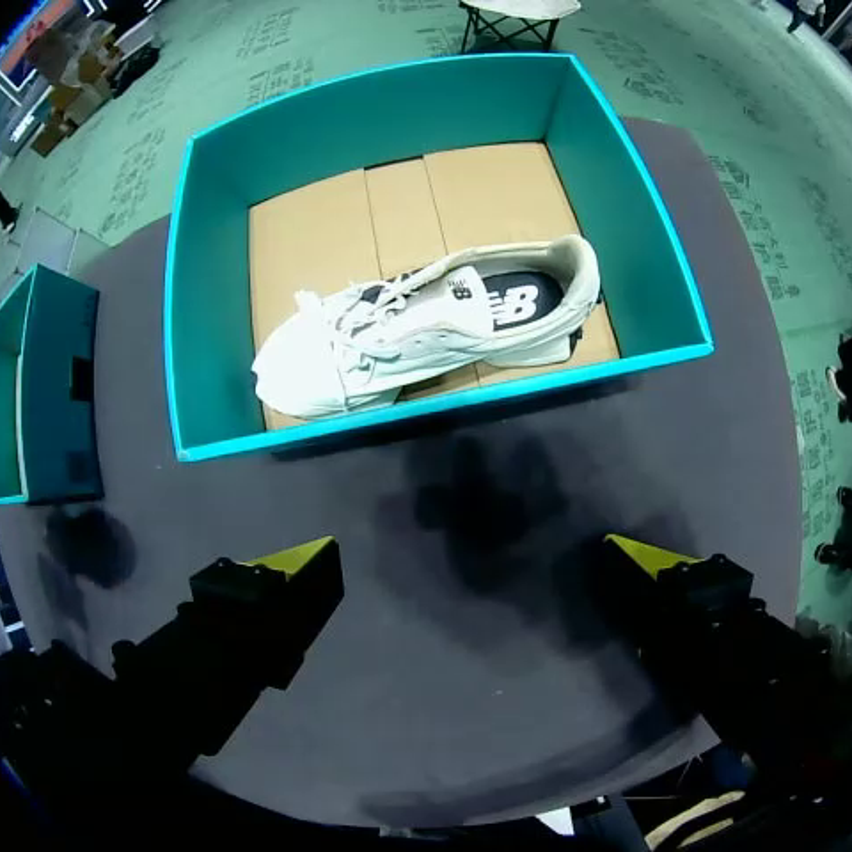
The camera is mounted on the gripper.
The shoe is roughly 7.5cm across.
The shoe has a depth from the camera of 24.9cm.
